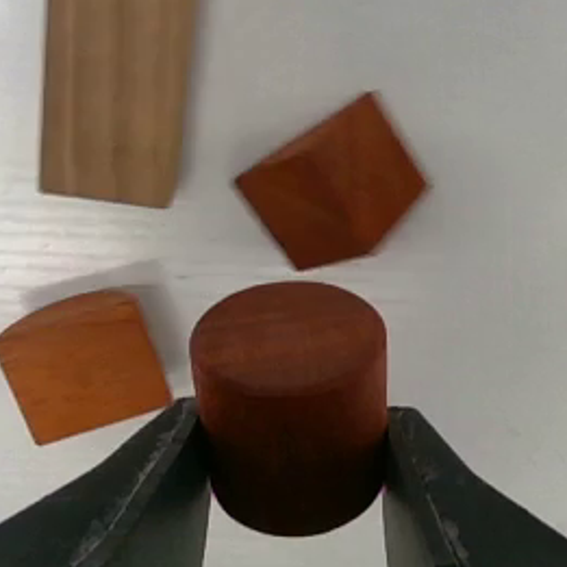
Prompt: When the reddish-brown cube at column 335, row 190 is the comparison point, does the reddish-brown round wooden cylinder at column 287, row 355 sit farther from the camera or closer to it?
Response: Closer.

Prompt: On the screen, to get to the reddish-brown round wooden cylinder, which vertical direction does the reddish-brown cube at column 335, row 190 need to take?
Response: Down.

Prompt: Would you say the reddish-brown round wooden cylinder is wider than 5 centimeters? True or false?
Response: False.

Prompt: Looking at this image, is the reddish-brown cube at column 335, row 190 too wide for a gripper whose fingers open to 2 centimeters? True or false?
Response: True.

